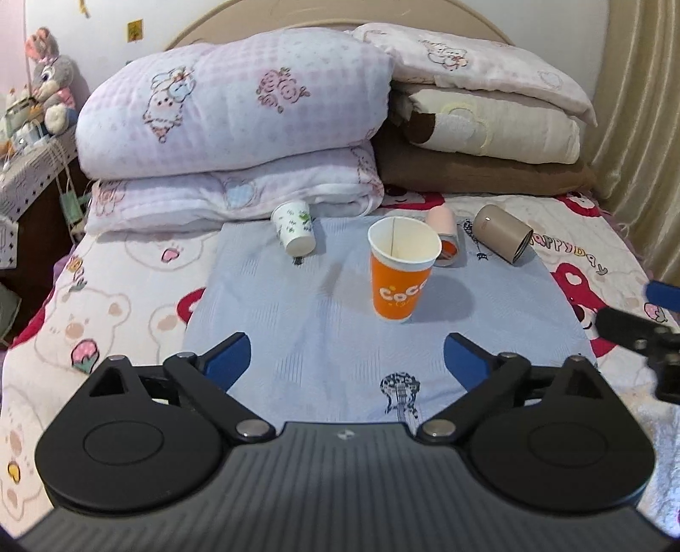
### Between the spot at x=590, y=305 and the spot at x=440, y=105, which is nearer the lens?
The spot at x=590, y=305

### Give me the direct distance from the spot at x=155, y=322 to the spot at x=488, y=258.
59.1 centimetres

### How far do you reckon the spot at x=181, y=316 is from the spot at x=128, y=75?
49.5 centimetres

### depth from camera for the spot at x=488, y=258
54.2 centimetres

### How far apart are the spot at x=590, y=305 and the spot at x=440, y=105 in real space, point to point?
51.1 centimetres

